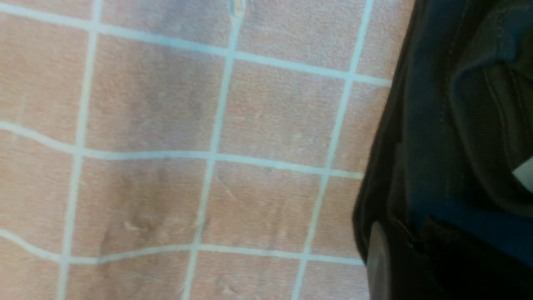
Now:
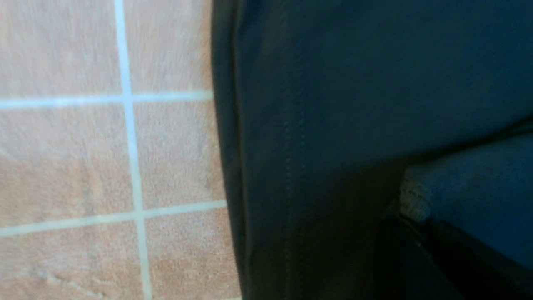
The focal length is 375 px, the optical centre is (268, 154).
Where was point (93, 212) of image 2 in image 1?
[273, 247]
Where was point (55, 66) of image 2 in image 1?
[285, 139]
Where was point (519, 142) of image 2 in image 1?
out of view
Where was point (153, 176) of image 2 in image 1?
[324, 230]
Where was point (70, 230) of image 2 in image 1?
[254, 256]
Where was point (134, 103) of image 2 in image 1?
[330, 176]
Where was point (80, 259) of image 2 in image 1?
[253, 278]
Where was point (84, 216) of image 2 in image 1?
[266, 248]
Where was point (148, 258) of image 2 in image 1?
[299, 289]
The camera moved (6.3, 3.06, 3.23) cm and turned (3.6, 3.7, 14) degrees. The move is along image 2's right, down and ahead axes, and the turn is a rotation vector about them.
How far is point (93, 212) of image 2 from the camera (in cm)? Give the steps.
Same point in image 1: (273, 247)
Lens distortion: small
Without the rotation = (273, 247) rotated by (-3.6, -3.7, -14) degrees = (275, 271)
Shift in x = 275 - 93 = 182 px
Pixels from centre = 275 - 268 = 7 px
Depth = (focal length * move right - pixels from centre * move ahead) / shift = (375 * 6.3 - 7 * 3.23) / 182 = (2362.5 - 22.61) / 182 = 2339.89 / 182 = 12.9 cm
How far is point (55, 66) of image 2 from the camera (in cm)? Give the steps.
Same point in image 1: (285, 139)
Lens distortion: small
Without the rotation = (285, 139) rotated by (-3.6, -3.7, -14) degrees = (260, 162)
Shift in x = 260 - 55 = 205 px
Pixels from centre = 260 - 268 = -8 px
Depth = (focal length * move right - pixels from centre * move ahead) / shift = (375 * 6.3 - (-8) * 3.23) / 205 = (2362.5 - (-25.84)) / 205 = 2388.34 / 205 = 11.7 cm
